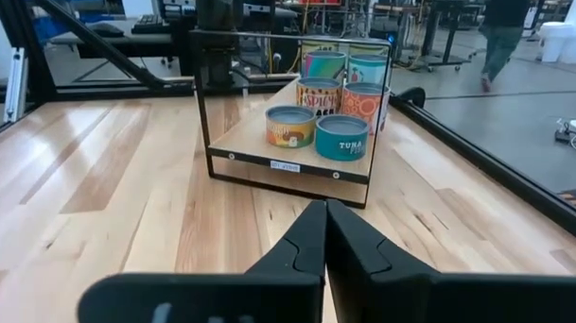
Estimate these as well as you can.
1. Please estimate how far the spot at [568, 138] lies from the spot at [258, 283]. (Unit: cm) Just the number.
326.1
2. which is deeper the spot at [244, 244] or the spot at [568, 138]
spot at [568, 138]
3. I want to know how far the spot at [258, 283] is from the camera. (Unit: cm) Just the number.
3.4
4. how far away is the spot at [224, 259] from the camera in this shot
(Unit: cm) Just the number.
29.3
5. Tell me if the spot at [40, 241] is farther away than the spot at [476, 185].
nope
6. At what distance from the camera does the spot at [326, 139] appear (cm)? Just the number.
36.5
